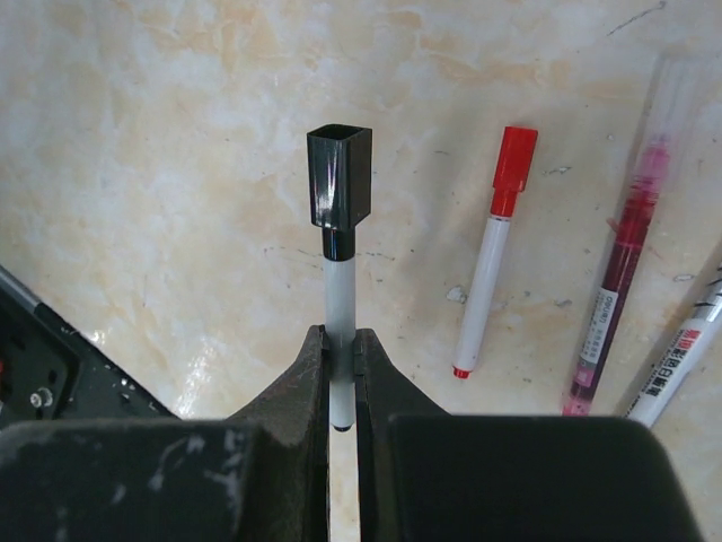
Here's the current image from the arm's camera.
**Question:** will need to grip the short black cap at <340, 149>, how wide is it
Give it in millimeters.
**Answer:** 15 mm

**Question:** If I'm looking through this camera, how far away is the pen at <520, 140>, in millimeters?
**Answer:** 162 mm

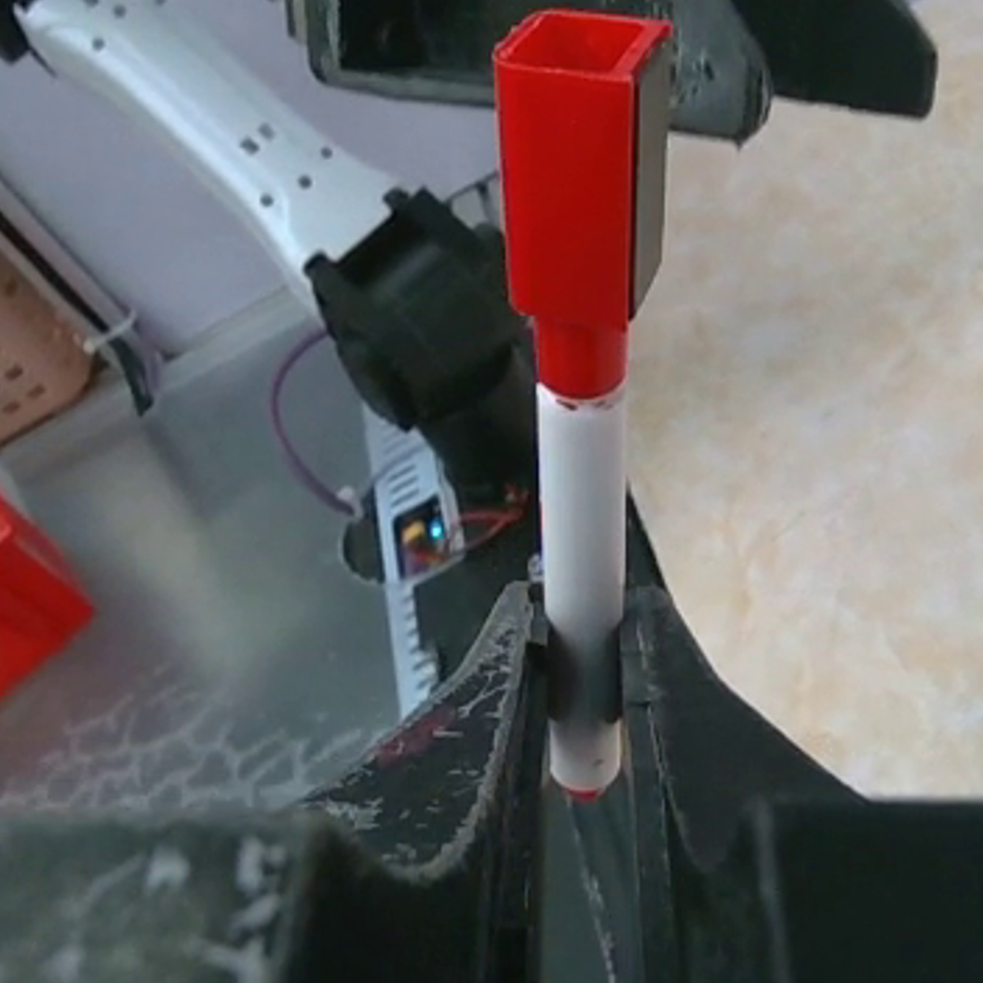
**Question:** will need to grip the red cap at <582, 74>, how wide is it
Give it in millimeters.
**Answer:** 14 mm

**Question:** If I'm looking through this camera, how far away is the red cap at <582, 74>, in millimeters?
**Answer:** 83 mm

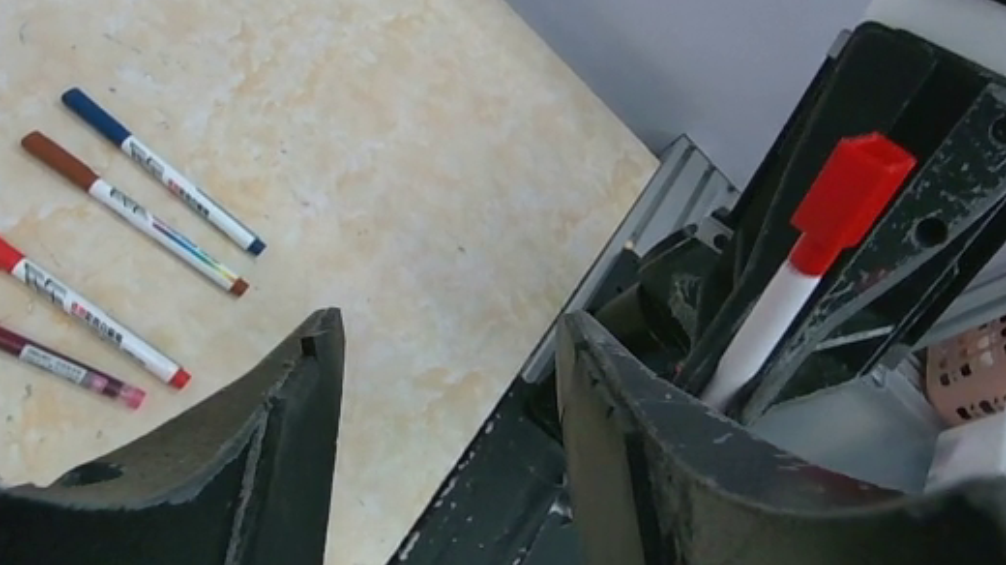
**Question:** will need to grip the red pen cap at <867, 169>, how wide is it
Give it in millimeters.
**Answer:** 15 mm

**Question:** If I'm looking through this camera, how far away is the red pen cap at <867, 169>, in millimeters?
**Answer:** 156 mm

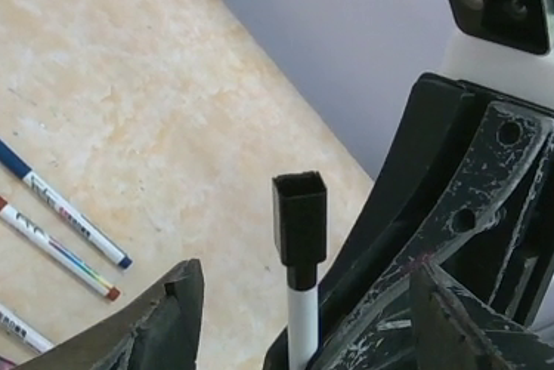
**Question:** If I'm looking through this camera, how far away is the short black cap at <300, 194>, in millimeters?
**Answer:** 149 mm

